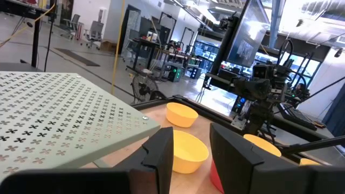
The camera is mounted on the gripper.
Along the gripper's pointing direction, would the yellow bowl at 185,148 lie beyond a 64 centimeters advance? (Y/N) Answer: N.
